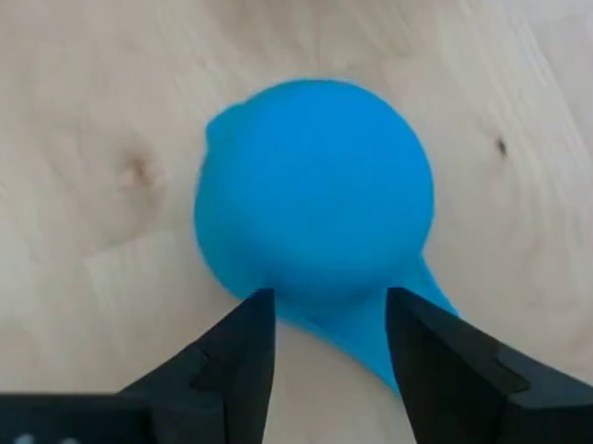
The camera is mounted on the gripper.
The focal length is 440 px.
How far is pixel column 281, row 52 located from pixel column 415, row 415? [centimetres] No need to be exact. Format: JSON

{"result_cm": 12}

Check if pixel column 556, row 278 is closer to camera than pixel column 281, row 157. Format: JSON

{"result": false}

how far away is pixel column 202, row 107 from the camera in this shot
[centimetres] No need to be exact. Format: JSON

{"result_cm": 14}

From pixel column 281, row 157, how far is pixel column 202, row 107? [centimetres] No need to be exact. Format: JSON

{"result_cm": 5}

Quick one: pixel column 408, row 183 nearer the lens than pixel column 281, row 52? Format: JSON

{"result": true}

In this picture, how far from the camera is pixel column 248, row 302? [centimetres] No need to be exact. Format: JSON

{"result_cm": 9}

